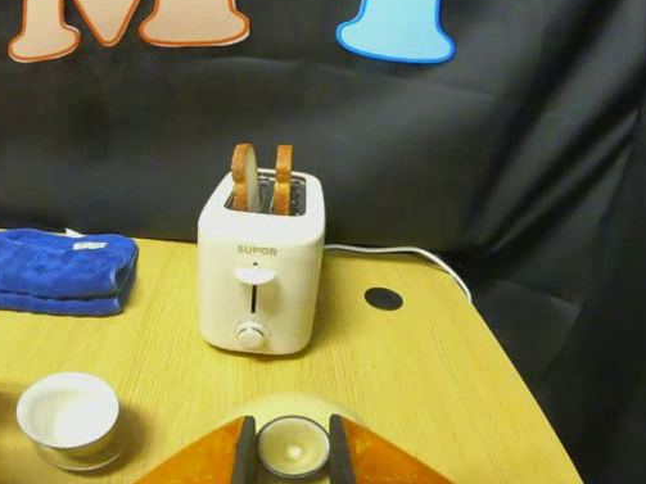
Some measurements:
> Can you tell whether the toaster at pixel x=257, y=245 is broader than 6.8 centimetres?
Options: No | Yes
Yes
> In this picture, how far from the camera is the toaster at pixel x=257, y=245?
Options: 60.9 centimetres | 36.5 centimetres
36.5 centimetres
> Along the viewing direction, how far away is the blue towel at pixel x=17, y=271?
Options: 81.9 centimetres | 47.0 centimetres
47.0 centimetres
